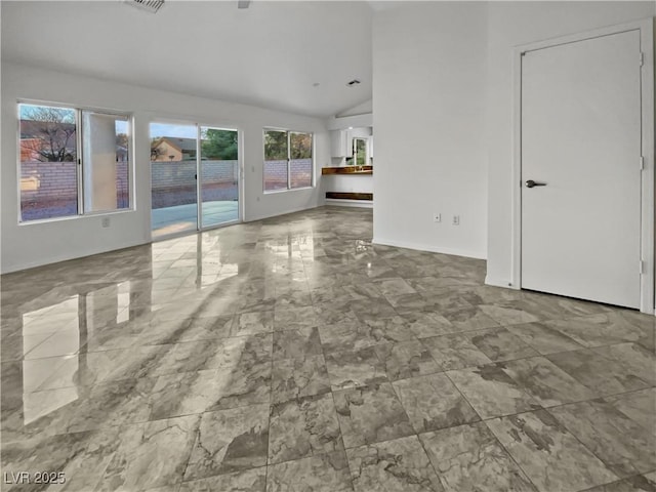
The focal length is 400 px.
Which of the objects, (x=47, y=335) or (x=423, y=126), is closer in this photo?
(x=47, y=335)

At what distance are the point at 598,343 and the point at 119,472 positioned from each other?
111 inches

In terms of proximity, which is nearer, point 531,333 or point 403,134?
point 531,333

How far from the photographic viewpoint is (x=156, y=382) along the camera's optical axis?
2203mm

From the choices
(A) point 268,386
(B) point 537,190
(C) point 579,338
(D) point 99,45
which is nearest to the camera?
(A) point 268,386

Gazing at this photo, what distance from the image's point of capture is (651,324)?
291 centimetres

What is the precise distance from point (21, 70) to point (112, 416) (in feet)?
15.4

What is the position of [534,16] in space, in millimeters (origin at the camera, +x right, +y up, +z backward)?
(1811, 2009, -3473)

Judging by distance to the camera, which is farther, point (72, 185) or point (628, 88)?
point (72, 185)

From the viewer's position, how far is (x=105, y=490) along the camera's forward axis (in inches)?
57.0

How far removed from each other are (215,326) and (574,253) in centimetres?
308

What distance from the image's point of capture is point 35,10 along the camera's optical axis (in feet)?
12.7

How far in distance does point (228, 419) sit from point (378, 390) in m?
0.78

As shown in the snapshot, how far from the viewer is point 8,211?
463cm

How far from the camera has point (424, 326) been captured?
2.94m

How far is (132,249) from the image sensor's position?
5.97 metres

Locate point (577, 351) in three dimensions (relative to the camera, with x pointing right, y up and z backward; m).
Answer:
(1.58, -0.67, -2.51)

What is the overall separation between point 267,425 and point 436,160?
173 inches

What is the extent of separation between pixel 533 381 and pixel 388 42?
4.97 meters

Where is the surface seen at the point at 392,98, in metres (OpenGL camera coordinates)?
(0.91, 2.09, -5.62)

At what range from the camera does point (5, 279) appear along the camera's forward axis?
4371mm

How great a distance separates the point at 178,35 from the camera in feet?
16.7

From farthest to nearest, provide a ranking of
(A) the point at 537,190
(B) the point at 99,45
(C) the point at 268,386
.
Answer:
1. (B) the point at 99,45
2. (A) the point at 537,190
3. (C) the point at 268,386
